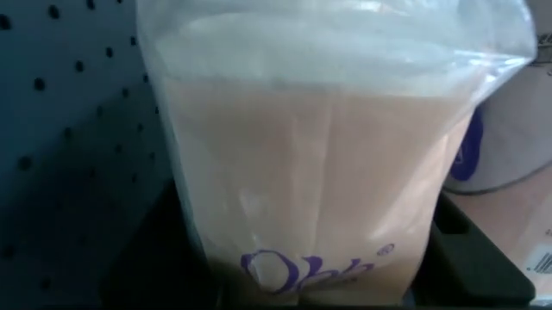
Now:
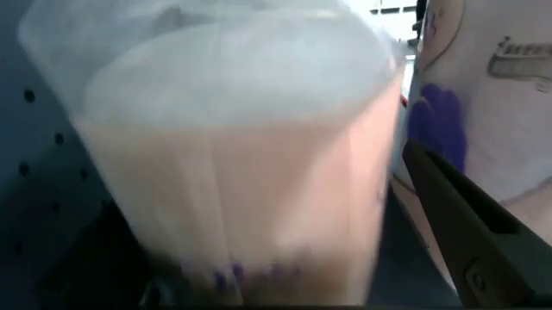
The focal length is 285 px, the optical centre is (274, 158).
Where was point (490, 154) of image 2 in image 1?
[508, 127]
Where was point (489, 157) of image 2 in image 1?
[507, 130]
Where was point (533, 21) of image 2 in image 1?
out of view
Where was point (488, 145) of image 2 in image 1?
[508, 119]
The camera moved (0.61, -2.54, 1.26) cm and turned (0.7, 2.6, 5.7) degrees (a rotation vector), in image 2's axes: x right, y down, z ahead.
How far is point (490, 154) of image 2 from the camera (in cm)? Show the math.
Same point in image 1: (508, 127)
Lens distortion: small
With the camera's turn undone = (508, 127) rotated by (-0.7, -2.6, -5.7) degrees = (483, 110)
Disparity in y = 110 - 154 = -44 px
Pixels from centre = 110 - 158 = -48 px
Depth = (focal length * move down - pixels from centre * move ahead) / disparity = (285 * (-2.54) - (-48) * 1.26) / (-44) = (-723.9 - (-60.48)) / (-44) = -663.42 / (-44) = 15.1 cm
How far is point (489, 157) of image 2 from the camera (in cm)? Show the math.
Same point in image 1: (507, 130)
Lens distortion: small
With the camera's turn undone = (507, 130) rotated by (-0.7, -2.6, -5.7) degrees = (482, 113)
Disparity in y = 113 - 157 = -44 px
Pixels from centre = 113 - 158 = -45 px
Depth = (focal length * move down - pixels from centre * move ahead) / disparity = (285 * (-2.54) - (-45) * 1.26) / (-44) = (-723.9 - (-56.7)) / (-44) = -667.2 / (-44) = 15.2 cm
